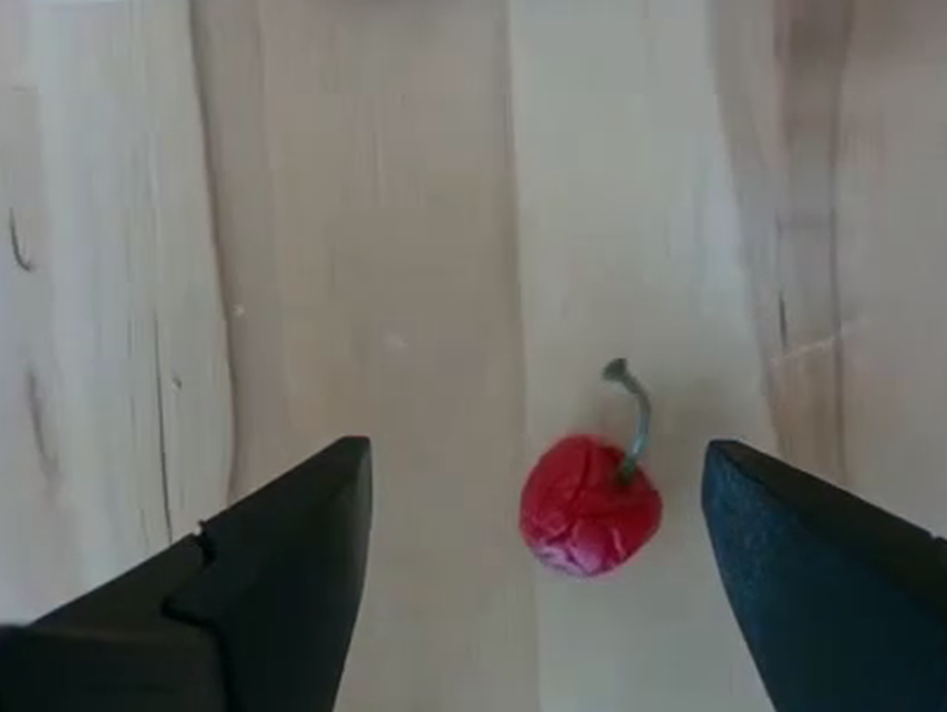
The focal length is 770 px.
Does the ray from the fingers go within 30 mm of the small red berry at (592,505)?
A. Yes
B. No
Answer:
A. Yes
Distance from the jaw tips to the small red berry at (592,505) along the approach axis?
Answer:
17 mm.
